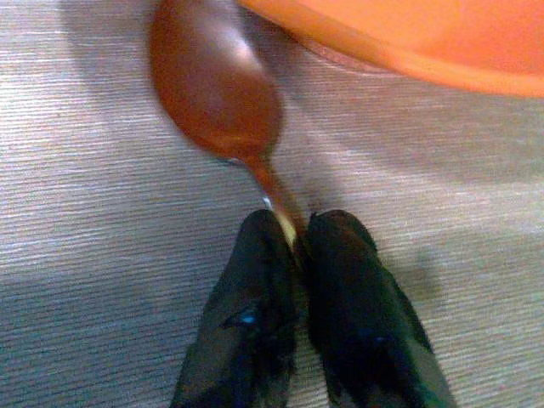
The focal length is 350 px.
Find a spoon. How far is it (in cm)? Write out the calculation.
Pixel: (219, 89)
Opposite edges: (190, 141), (272, 82)
Size in the image = √((272 − 190)² + (141 − 82)²) = 101 px
Actual size ≈ 3.3 cm
Distance from the camera = focal length × actual size ÷ size in the image = 350 × 3.3 ÷ 101 = 11.4 cm
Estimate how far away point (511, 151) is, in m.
0.120
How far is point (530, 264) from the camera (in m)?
0.108
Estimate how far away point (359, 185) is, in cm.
10.6
